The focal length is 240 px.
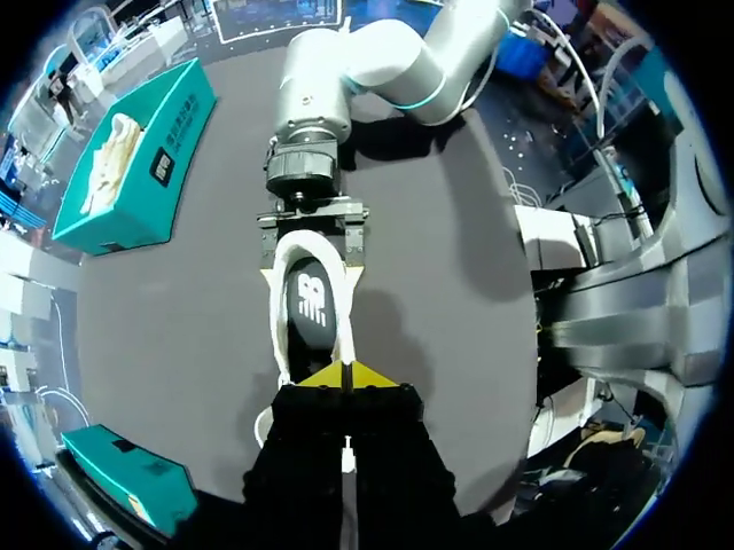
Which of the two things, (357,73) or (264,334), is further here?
(264,334)

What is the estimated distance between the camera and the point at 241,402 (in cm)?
27.7

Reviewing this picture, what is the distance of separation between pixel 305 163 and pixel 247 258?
7.32 inches

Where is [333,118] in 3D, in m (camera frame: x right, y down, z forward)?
(-0.029, -0.175, 0.232)

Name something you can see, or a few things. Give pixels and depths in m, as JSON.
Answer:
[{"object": "dark insole", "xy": [311, 300], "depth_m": 0.272}]

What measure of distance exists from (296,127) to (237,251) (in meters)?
0.192

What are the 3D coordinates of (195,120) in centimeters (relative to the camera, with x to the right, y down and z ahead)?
(-32.6, -30.7, 33.0)

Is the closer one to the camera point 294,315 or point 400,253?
point 294,315

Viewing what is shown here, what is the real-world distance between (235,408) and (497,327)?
40.3cm

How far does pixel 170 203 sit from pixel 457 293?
48.3cm

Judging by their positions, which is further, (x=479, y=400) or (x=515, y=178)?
(x=515, y=178)

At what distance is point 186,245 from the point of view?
0.320m

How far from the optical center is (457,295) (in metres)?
0.327

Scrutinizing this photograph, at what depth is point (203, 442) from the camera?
0.830 feet

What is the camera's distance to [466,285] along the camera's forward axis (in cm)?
33.1

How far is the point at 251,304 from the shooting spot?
1.014ft

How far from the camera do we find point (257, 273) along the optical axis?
0.319m

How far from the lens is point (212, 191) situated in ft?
1.123
